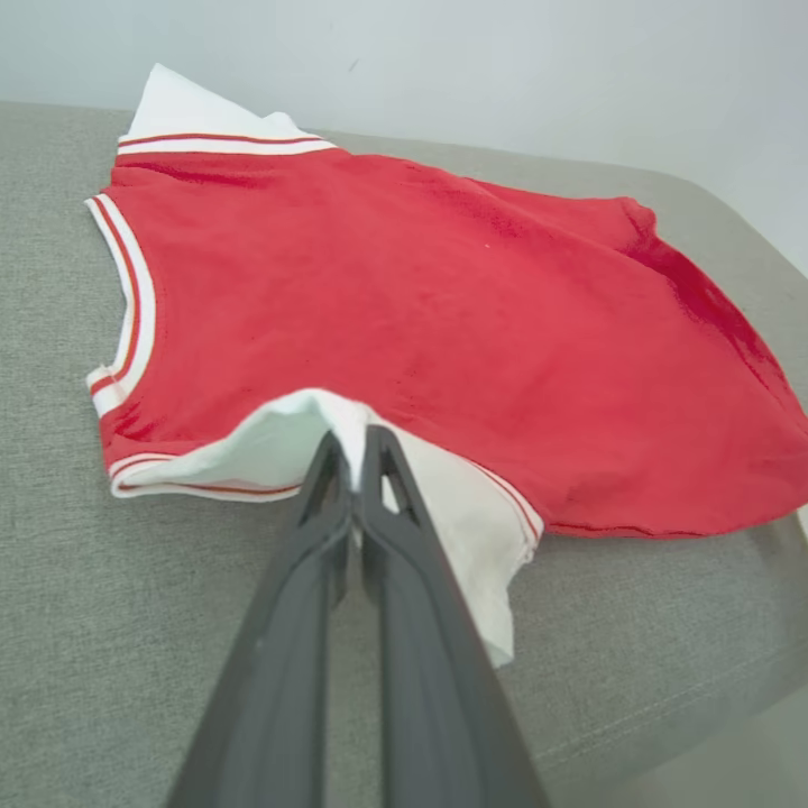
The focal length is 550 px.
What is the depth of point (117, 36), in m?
0.496
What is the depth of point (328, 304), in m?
0.299
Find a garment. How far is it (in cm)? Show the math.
Location: (365, 290)
Edge pixels: (99, 227), (768, 519)
Apparent size = √((768 - 99)² + (519 - 227)²) = 730 px
Real size ≈ 39.7 cm
Depth = focal length · real size / apparent size = 550 · 39.7 / 730 = 29.9 cm
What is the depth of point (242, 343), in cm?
26.8
